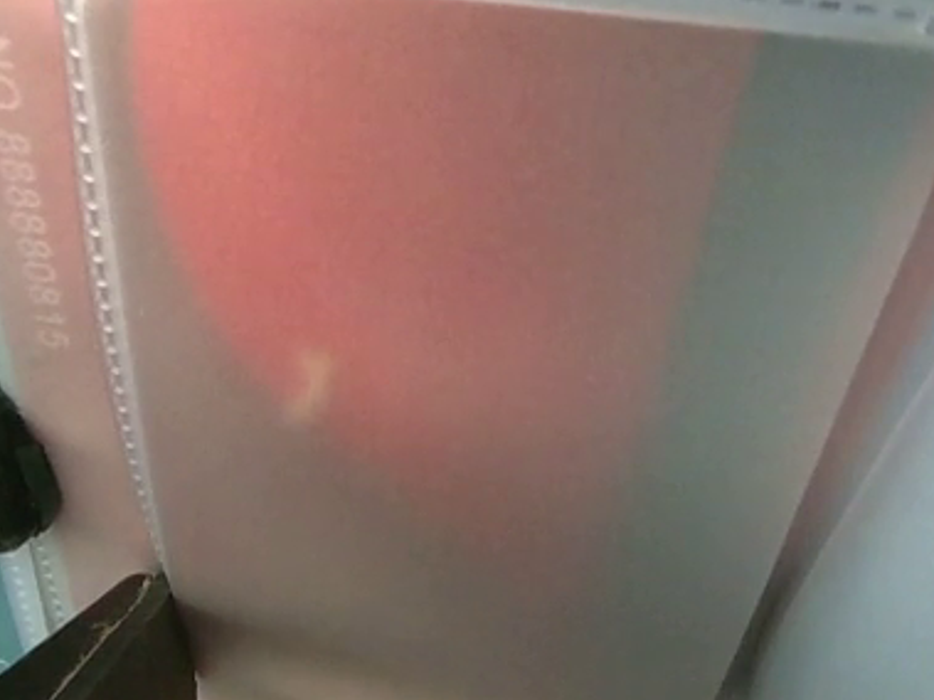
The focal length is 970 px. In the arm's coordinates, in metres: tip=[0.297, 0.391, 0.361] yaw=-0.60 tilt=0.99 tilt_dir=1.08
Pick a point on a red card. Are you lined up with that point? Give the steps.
Red card: at (420, 188)
Where the gripper would land if lowered vertically: (467, 622)
Error right in the picture ≈ 0.005 m, after correcting for the viewing angle (in raw pixels, the point is left of the landing spot)
Error up in the picture ≈ 0.018 m
Picture right, in the arm's axes = (cos(yaw), sin(yaw)) = (cos(-0.60), sin(-0.60)) = (0.825, -0.565)
Picture up, in the arm's axes = (-sin(yaw), cos(yaw)) = (0.565, 0.825)
Move = error right × picture right + error up × picture up = 0.005 × (0.825, -0.565) + 0.018 × (0.565, 0.825) = (0.014, 0.012) m
New position = tip + move = (0.297, 0.391) + (0.014, 0.012) = (0.311, 0.403) m
Length of the move = √(0.014² + 0.012²) = 0.018 m
Lined up (within 0.02 m)? 0.018 < 0.02, so yes
